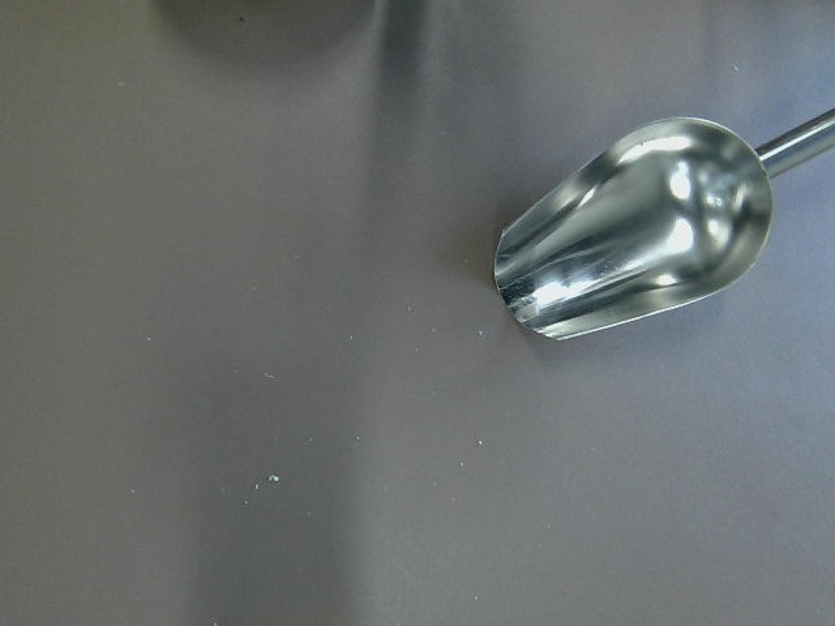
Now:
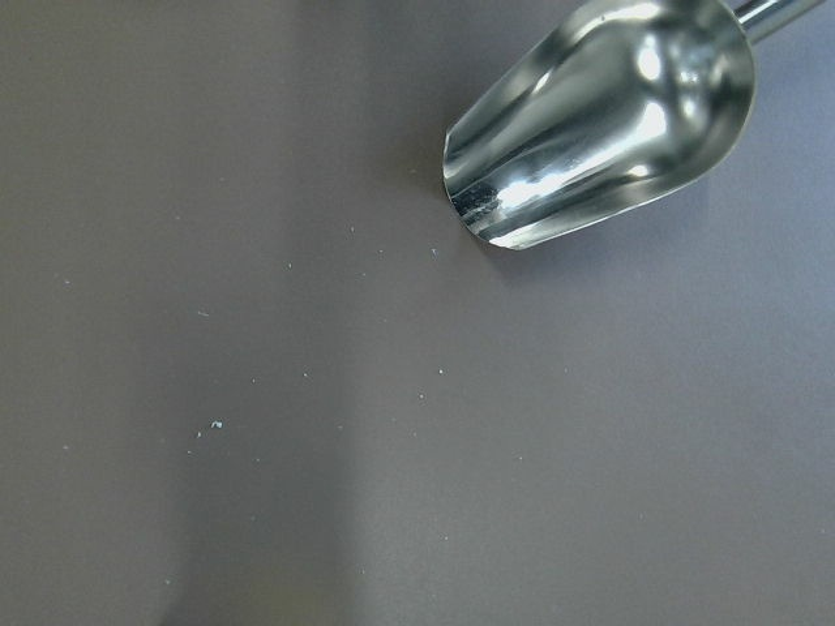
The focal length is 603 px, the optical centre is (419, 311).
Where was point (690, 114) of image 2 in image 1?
[714, 232]
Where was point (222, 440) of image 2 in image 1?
[277, 493]
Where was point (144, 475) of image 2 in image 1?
[202, 521]
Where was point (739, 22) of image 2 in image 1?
[759, 160]
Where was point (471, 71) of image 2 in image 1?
[522, 177]
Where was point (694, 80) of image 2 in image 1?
[719, 203]
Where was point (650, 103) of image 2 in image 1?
[679, 219]
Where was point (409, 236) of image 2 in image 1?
[459, 318]
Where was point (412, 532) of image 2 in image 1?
[445, 591]
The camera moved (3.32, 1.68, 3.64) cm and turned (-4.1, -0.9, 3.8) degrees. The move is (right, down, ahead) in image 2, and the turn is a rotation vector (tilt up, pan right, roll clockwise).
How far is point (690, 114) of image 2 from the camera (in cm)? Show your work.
Match in image 1: (714, 232)
Lens distortion: small
Without the rotation = (714, 232) rotated by (4.1, 0.9, -3.8) degrees = (722, 167)
Parallax in y = 167 - 114 = 53 px
Pixels from centre = 167 - 311 = -144 px
Depth = (focal length · move down - pixels from centre · move ahead) / parallax = (603 · 1.68 - (-144) · 3.64) / 53 = (1013.04 - (-524.16)) / 53 = 1537.2 / 53 = 29.0 cm
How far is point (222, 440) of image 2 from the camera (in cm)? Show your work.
Match in image 1: (277, 493)
Lens distortion: small
Without the rotation = (277, 493) rotated by (4.1, 0.9, -3.8) degrees = (300, 455)
Parallax in x = 300 - 222 = 78 px
Pixels from centre = 300 - 419 = -119 px
Depth = (focal length · move right - pixels from centre · move ahead) / parallax = (603 · 3.32 - (-119) · 3.64) / 78 = (2001.96 - (-433.16)) / 78 = 2435.12 / 78 = 31.2 cm
